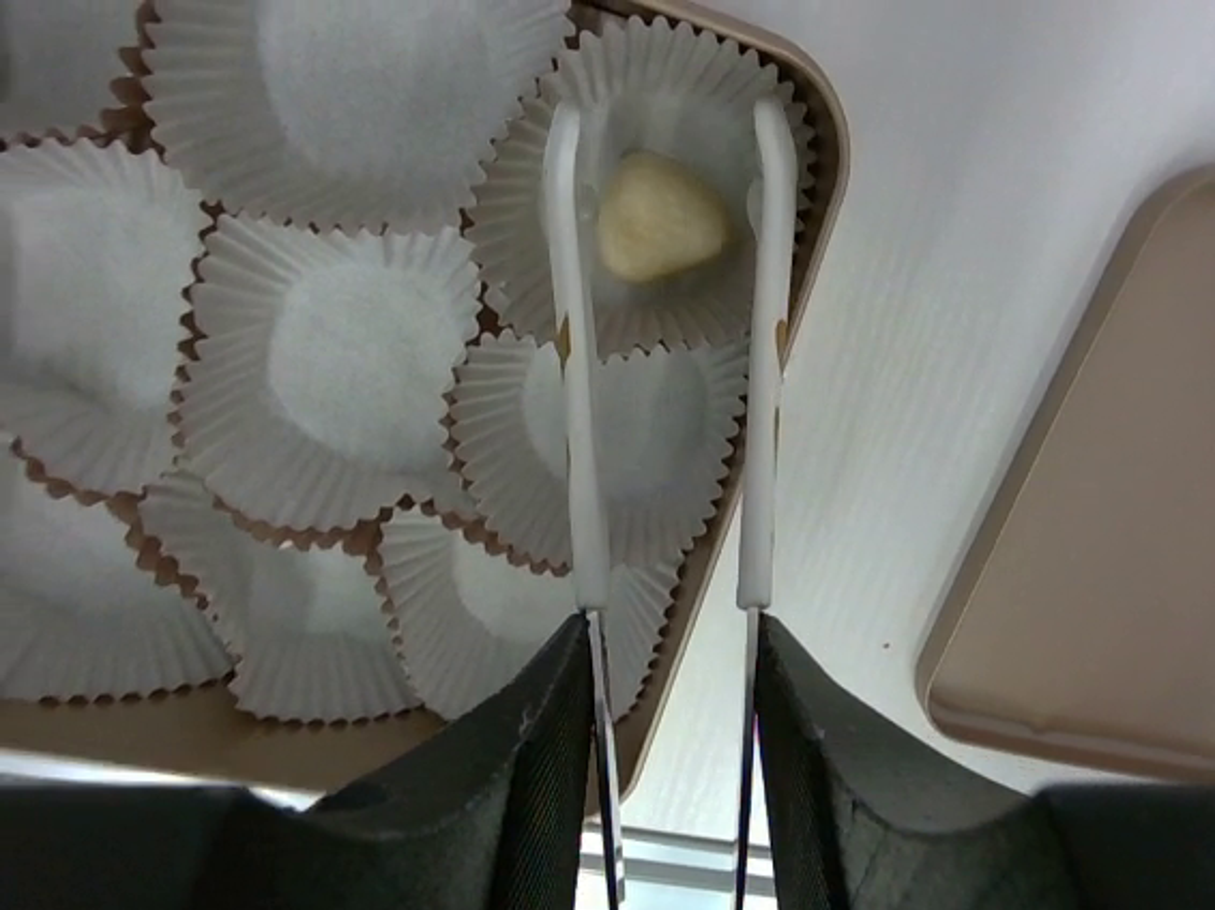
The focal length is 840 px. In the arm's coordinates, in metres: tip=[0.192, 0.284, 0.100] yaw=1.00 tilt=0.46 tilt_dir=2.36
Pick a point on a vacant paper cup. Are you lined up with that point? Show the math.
Vacant paper cup: pixel (327, 112)
Spot straight below the gripper: (641, 468)
Error right in the picture ≈ -0.066 m
Error up in the picture ≈ 0.087 m
Picture right, in the arm's axes = (cos(yaw), sin(yaw)) = (cos(1.00), sin(1.00)) = (0.540, 0.841)
Picture up, in the arm's axes = (-sin(yaw), cos(yaw)) = (-0.841, 0.540)
Move = error right × picture right + error up × picture up = -0.066 × (0.540, 0.841) + 0.087 × (-0.841, 0.540) = (-0.109, -0.009) m
Goal = tip + move = (0.192, 0.284) + (-0.109, -0.009) = (0.083, 0.275) m
Distance to move = √((-0.109)² + (-0.009)²) = 0.109 m
Lined up (within 0.02 m)? 0.109 ≥ 0.02, so no
